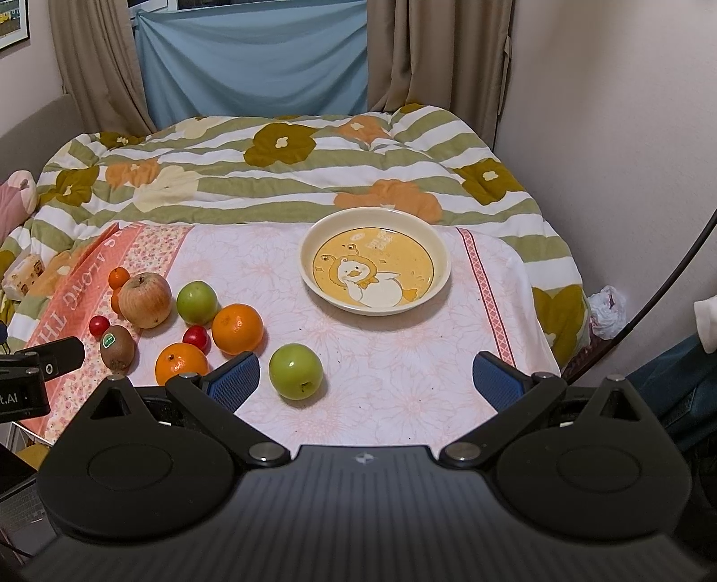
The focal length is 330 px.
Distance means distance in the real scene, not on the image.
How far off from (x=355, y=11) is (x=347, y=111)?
52.6 cm

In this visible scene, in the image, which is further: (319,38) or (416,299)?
(319,38)

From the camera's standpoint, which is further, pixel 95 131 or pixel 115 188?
pixel 95 131

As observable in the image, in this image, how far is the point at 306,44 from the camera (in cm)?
127.3

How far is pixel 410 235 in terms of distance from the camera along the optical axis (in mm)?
491

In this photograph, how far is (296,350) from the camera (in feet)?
1.017

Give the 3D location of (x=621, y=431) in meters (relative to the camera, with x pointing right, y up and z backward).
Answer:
(0.056, -0.034, -0.050)

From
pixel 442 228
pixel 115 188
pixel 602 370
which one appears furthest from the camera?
pixel 115 188

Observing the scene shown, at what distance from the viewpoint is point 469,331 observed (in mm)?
386

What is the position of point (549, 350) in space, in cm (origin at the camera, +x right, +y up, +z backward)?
(20.0, -8.1, -31.4)

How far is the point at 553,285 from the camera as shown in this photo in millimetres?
666

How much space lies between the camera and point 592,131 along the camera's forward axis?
2.572 feet

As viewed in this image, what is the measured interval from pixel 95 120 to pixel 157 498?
1944 mm

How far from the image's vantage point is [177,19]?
104.7 cm

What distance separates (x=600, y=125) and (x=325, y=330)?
97.9 cm

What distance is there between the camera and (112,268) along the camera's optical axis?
441 mm

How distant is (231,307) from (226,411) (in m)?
0.297

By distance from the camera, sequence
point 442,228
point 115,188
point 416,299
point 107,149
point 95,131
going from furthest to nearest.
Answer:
point 95,131
point 107,149
point 115,188
point 442,228
point 416,299

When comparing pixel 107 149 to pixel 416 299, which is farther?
pixel 107 149

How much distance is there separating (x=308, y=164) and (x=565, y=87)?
0.922 m

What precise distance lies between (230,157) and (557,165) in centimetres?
114.8

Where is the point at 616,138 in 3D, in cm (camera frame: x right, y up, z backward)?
(71.9, 38.9, -68.5)

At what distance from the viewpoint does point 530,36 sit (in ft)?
3.133
